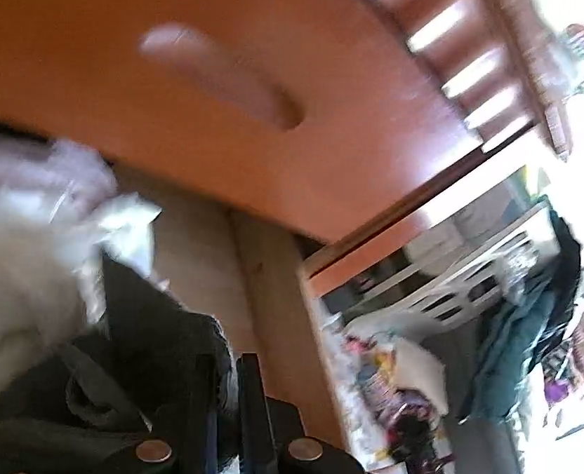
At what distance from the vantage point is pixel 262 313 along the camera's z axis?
40.4cm

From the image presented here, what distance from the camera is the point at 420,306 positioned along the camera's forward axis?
94.4 cm

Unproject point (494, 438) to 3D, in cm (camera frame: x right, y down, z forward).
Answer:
(54.2, 49.9, 93.4)

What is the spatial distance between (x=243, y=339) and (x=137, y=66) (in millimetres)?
270

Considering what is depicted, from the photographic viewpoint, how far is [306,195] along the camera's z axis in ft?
1.00

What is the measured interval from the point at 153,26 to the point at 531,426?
1.79 meters

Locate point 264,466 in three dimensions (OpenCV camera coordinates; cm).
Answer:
(-0.4, 4.4, 7.5)

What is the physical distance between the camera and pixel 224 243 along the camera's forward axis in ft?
1.43

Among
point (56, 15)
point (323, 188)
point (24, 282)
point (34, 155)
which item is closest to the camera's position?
point (56, 15)

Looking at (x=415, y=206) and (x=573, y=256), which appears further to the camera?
(x=573, y=256)

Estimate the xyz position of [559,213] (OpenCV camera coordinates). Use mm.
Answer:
(716, -68, 982)

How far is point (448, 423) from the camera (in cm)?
102.3

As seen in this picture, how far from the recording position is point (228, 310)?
15.27 inches

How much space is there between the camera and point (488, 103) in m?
0.27

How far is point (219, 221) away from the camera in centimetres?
44.6

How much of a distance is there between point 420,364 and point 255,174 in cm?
83.3

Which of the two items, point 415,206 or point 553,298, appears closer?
point 415,206

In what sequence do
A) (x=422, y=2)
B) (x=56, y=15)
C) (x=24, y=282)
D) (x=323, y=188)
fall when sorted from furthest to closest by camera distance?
1. (x=323, y=188)
2. (x=422, y=2)
3. (x=24, y=282)
4. (x=56, y=15)

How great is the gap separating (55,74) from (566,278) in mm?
1143

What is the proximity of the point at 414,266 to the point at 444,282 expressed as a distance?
94 millimetres

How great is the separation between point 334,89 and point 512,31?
0.11 m

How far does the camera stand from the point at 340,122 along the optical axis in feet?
0.82
